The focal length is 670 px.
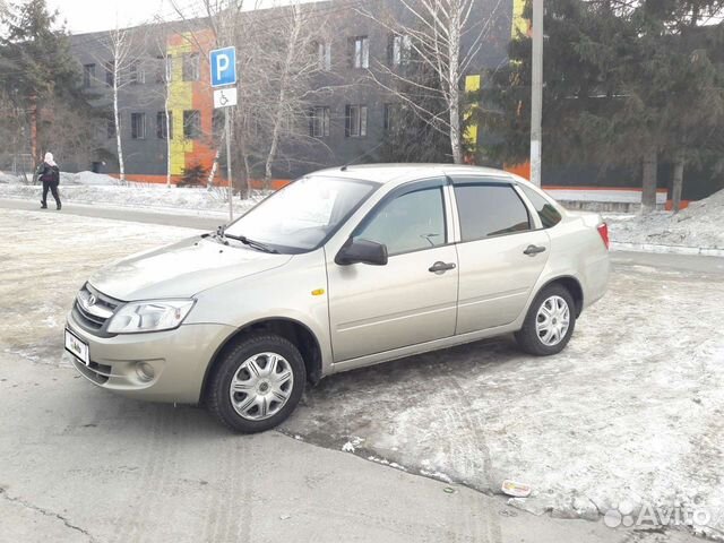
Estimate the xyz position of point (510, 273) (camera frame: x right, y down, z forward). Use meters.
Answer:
(1.16, 0.01, 5.21)

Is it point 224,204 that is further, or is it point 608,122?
point 224,204

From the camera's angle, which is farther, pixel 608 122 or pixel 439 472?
pixel 608 122

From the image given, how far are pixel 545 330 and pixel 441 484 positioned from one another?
7.89ft

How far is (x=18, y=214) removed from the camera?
18.5 meters

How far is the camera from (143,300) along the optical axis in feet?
12.9

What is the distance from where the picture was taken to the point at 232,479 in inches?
143

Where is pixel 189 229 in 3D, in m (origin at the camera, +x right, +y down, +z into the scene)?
(-3.96, -0.97, 15.31)

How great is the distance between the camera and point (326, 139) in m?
32.6

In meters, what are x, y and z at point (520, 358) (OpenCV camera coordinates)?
(1.35, 0.73, 5.64)

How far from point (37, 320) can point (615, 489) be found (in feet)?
19.1

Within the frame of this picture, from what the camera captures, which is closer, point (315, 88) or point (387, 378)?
point (387, 378)

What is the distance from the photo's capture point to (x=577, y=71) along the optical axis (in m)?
15.3

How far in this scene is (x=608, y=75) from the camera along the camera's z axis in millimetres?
14703

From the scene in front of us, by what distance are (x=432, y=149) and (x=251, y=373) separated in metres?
21.5

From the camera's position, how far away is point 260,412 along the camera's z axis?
415 centimetres

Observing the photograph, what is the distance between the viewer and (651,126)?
563 inches

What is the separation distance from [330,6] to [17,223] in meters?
17.0

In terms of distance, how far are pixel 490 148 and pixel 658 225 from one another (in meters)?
4.51

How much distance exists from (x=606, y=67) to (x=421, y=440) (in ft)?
41.4

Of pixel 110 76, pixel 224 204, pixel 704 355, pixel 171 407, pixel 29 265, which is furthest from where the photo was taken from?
pixel 110 76

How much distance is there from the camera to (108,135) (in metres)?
41.7

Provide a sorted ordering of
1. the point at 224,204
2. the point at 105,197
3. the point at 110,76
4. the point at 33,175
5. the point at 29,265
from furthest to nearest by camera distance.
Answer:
the point at 110,76
the point at 33,175
the point at 105,197
the point at 224,204
the point at 29,265
